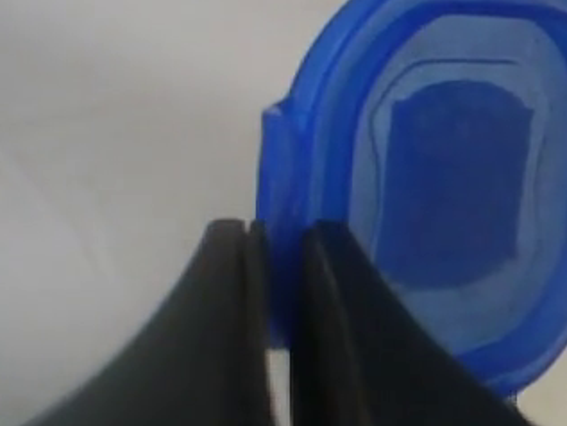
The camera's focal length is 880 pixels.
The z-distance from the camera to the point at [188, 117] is 436 millimetres.
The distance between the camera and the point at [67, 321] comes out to 425 millimetres.
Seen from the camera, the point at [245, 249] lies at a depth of 114 millimetres.
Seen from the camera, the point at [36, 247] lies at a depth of 418 millimetres.
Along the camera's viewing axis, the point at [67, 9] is 412 millimetres out.
